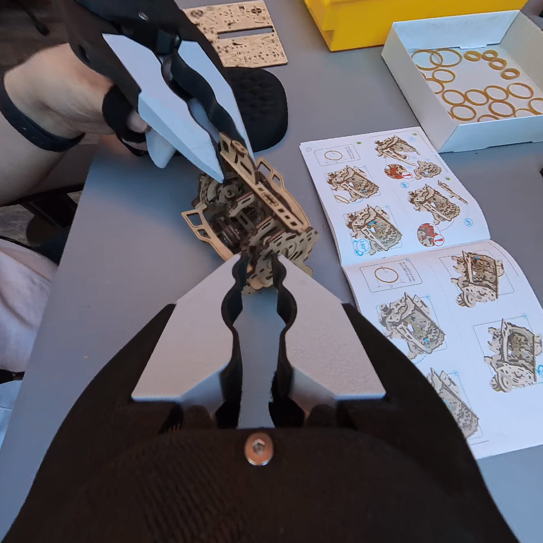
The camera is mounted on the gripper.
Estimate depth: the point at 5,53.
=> approx. 152.4 centimeters
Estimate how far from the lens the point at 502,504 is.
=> approx. 15.7 centimeters
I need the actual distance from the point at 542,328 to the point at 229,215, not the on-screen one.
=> approx. 25.5 centimeters
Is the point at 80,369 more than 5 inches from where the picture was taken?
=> yes
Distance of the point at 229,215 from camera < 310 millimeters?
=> yes
